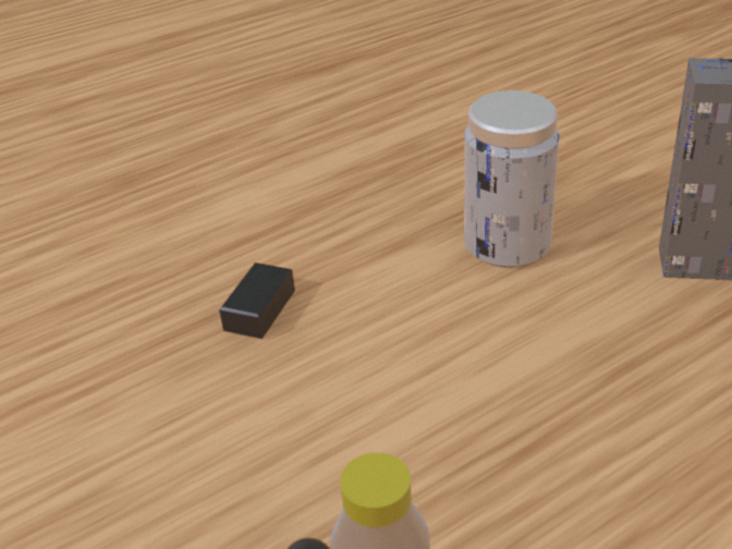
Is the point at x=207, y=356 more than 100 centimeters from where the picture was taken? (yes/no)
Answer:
no
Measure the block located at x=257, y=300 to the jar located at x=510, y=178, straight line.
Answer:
20.0 centimeters
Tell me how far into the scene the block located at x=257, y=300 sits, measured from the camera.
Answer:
68.0 centimeters
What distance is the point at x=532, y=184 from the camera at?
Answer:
68.0 centimeters
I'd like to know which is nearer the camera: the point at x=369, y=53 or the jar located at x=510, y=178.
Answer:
the jar located at x=510, y=178
